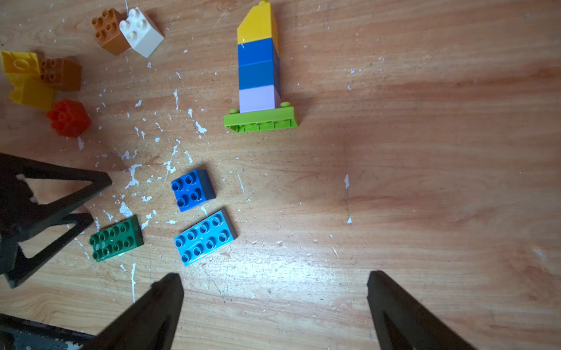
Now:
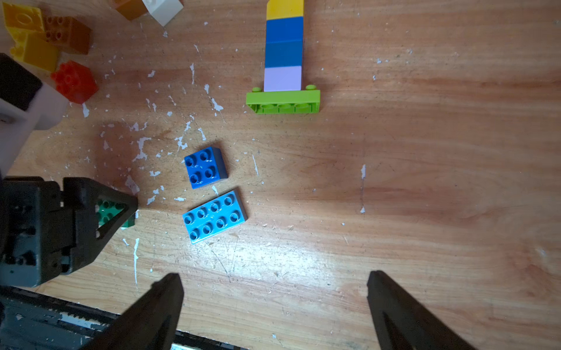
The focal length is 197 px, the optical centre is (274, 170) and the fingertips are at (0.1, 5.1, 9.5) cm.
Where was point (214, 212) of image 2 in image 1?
[203, 234]
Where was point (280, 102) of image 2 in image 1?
[257, 121]
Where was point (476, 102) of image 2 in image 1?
[453, 102]
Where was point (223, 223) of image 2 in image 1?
[212, 244]
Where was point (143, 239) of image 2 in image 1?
[139, 264]
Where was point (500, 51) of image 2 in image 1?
[472, 50]
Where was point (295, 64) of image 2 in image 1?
[268, 83]
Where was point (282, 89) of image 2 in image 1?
[257, 109]
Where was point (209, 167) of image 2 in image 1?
[195, 190]
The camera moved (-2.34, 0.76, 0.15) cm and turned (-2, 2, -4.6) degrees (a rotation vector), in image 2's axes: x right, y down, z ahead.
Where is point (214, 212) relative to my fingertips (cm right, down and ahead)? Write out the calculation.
Same point in image 1: (203, 234)
Lens distortion: small
With the camera's turn undone = (203, 234) rotated by (2, -2, 4.6) degrees = (191, 221)
Disparity in x = 191 - 214 = -23 px
Pixels from centre = 191 - 274 = -83 px
Depth = (focal length * move right - pixels from centre * move ahead) / disparity = (197 * (-2.34) - (-83) * 0.15) / (-23) = (-460.98 - (-12.45)) / (-23) = -448.53 / (-23) = 19.5 cm
Right of the camera ≈ -5.9 cm
Down from the camera ≈ 3.9 cm
Offset = (right, down, depth) - fingertips = (-5.9, 3.9, 19.5) - (0.1, 5.1, 9.5) = (-6.0, -1.2, 10.0) cm
If I closed now, would that point be between the fingertips? no
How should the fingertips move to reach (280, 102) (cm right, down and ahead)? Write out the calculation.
Same point in image 1: (257, 121)
Lens distortion: small
With the camera's turn undone = (257, 121) rotated by (2, -2, 4.6) degrees = (254, 112)
Disparity in x = 254 - 280 = -26 px
Pixels from centre = 254 - 274 = -20 px
Depth = (focal length * move right - pixels from centre * move ahead) / disparity = (197 * (-2.34) - (-20) * 0.15) / (-26) = (-460.98 - (-3)) / (-26) = -457.98 / (-26) = 17.6 cm
Right of the camera ≈ 0.5 cm
Down from the camera ≈ -5.7 cm
Offset = (right, down, depth) - fingertips = (0.5, -5.7, 17.6) - (0.1, 5.1, 9.5) = (0.4, -10.8, 8.1) cm
If I closed now, would that point be between the fingertips? no
